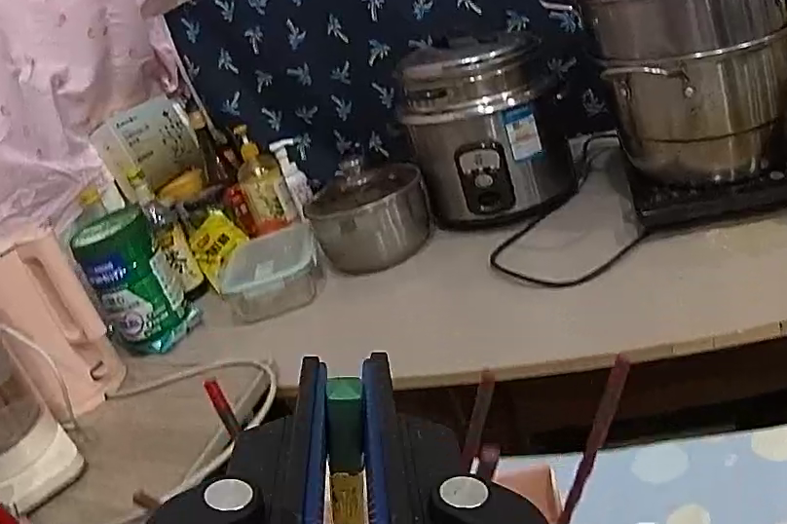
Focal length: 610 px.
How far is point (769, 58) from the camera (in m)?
0.571
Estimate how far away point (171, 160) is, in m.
1.197
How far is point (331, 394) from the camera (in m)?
0.108
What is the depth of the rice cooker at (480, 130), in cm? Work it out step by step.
Physical size ≈ 19.3 cm
Edges: (414, 151), (540, 112)
Size in the image = √((540 − 414)² + (151 − 112)²) = 132 px
Distance from the camera = focal length × physical size / size in the image = 610 × 19.3 / 132 = 89.2 cm
